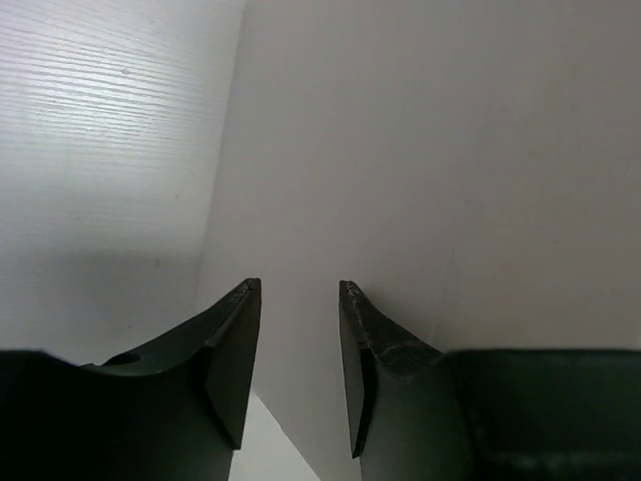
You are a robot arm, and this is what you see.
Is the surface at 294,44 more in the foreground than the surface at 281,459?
Yes
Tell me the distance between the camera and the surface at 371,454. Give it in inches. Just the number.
2.7
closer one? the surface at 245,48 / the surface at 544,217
surface at 544,217
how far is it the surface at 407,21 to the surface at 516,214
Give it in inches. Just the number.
3.3
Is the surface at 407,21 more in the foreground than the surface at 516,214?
No
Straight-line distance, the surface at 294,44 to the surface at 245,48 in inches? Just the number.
3.1
